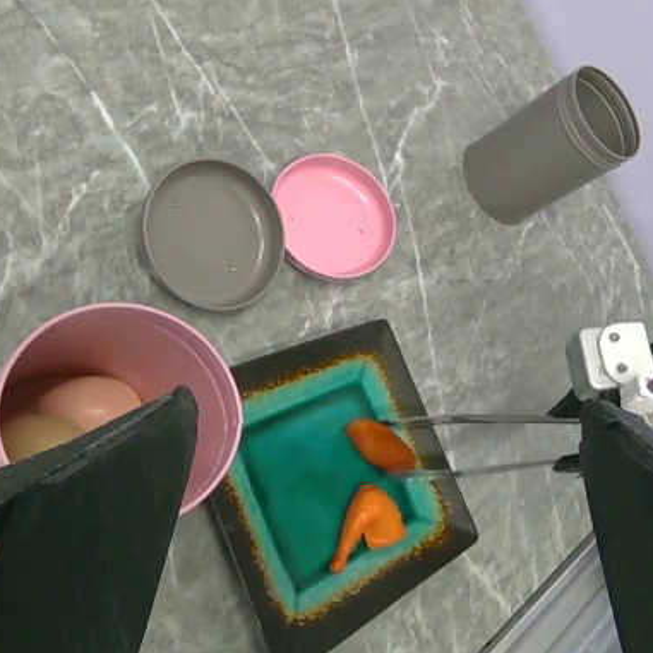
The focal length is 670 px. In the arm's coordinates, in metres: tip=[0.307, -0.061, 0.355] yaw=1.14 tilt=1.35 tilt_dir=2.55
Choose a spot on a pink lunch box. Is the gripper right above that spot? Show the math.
Pink lunch box: pixel (213, 432)
Going straight down, the gripper lands at: (68, 543)
Error right in the image ~ 0.034 m
Error up in the image ~ 0.046 m
Image right, in the arm's axes = (cos(yaw), sin(yaw)) = (cos(1.14), sin(1.14)) = (0.418, 0.909)
Image up, in the arm's axes = (-sin(yaw), cos(yaw)) = (-0.909, 0.418)
Move = error right * image right + error up * image up = 0.034 * (0.418, 0.909) + 0.046 * (-0.909, 0.418) = (-0.028, 0.050) m
Target = tip + move = (0.307, -0.061) + (-0.028, 0.050) = (0.279, -0.011) m
Length of the move = sqrt((-0.028)**2 + 0.050**2) = 0.057 m
Lined up (within 0.02 m)? 0.057 >= 0.02, so no
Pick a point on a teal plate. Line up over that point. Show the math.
Teal plate: pixel (365, 611)
Going straight down, the gripper lands at: (68, 543)
Error right in the image ~ 0.206 m
Error up in the image ~ -0.032 m
Image right, in the arm's axes = (cos(yaw), sin(yaw)) = (cos(1.14), sin(1.14)) = (0.418, 0.909)
Image up, in the arm's axes = (-sin(yaw), cos(yaw)) = (-0.909, 0.418)
Move = error right * image right + error up * image up = 0.206 * (0.418, 0.909) + (-0.032) * (-0.909, 0.418) = (0.115, 0.174) m
Target = tip + move = (0.307, -0.061) + (0.115, 0.174) = (0.422, 0.113) m
Length of the move = sqrt(0.115**2 + 0.174**2) = 0.209 m
Lined up already (within 0.02 m)? 0.209 >= 0.02, so no
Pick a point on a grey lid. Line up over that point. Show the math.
Grey lid: pixel (213, 232)
Going straight down, the gripper lands at: (68, 543)
Error right in the image ~ 0.052 m
Error up in the image ~ 0.231 m
Image right, in the arm's axes = (cos(yaw), sin(yaw)) = (cos(1.14), sin(1.14)) = (0.418, 0.909)
Image up, in the arm's axes = (-sin(yaw), cos(yaw)) = (-0.909, 0.418)
Move = error right * image right + error up * image up = 0.052 * (0.418, 0.909) + 0.231 * (-0.909, 0.418) = (-0.188, 0.144) m
Target = tip + move = (0.307, -0.061) + (-0.188, 0.144) = (0.119, 0.083) m
Length of the move = sqrt((-0.188)**2 + 0.144**2) = 0.237 m
Lined up already (within 0.02 m)? 0.237 >= 0.02, so no
